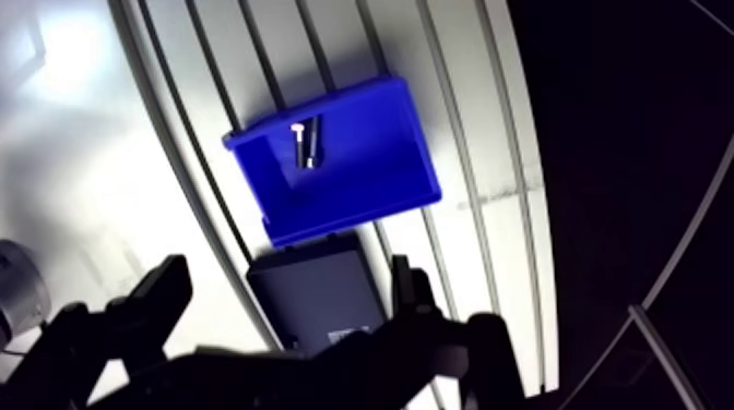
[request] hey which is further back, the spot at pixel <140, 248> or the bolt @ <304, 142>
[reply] the spot at pixel <140, 248>
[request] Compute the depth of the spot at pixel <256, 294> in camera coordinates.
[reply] 0.439 m
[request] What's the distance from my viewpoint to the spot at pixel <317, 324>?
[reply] 0.482 m
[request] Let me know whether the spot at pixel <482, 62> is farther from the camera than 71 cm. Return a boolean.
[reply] false
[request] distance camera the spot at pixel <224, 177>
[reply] 0.413 m
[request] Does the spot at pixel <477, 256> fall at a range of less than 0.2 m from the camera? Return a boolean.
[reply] false
